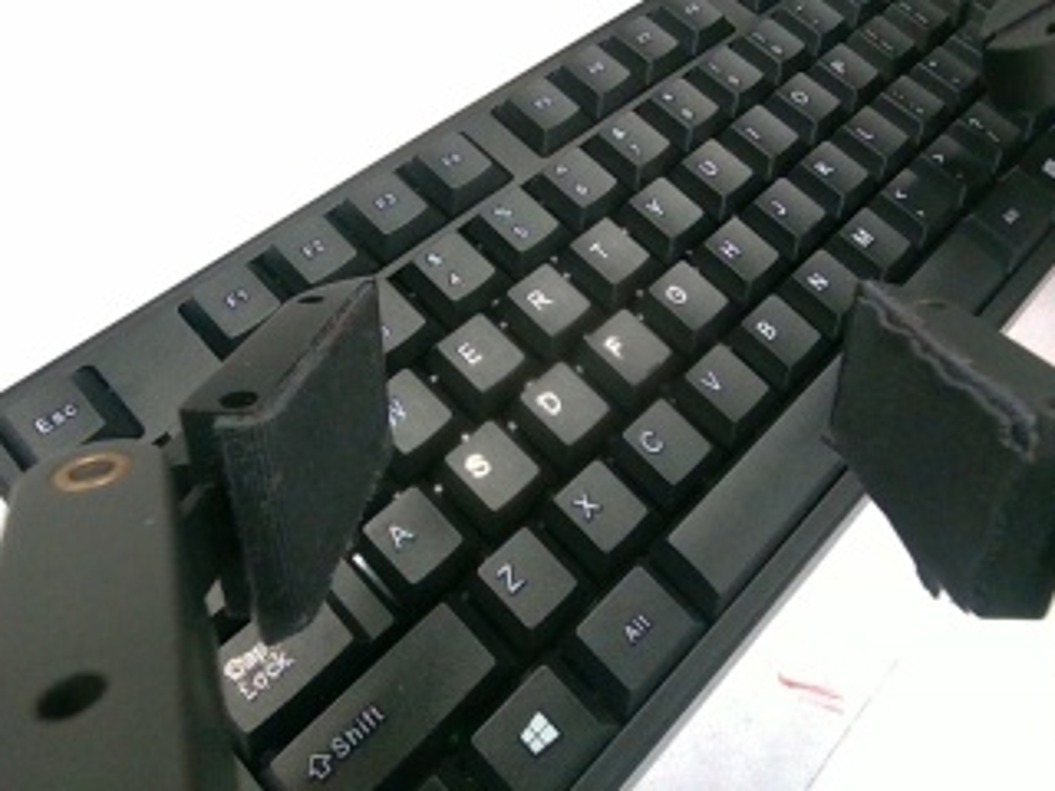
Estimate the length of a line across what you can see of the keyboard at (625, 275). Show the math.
Physical span ≈ 12.9 cm
Endpoints: (508, 86), (807, 568)
Apparent span = √((807 - 508)² + (568 - 86)²) = 567 px
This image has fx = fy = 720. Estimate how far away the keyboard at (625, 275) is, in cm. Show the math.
Depth = focal length · physical span / apparent span = 720 · 12.9 / 567 = 16.4 cm
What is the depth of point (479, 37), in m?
0.213
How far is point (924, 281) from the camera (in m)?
0.165
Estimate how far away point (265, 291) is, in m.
0.143
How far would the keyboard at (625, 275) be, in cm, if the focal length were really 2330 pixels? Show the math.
Depth = focal length · physical span / apparent span = 2330 · 12.9 / 567 = 53.0 cm
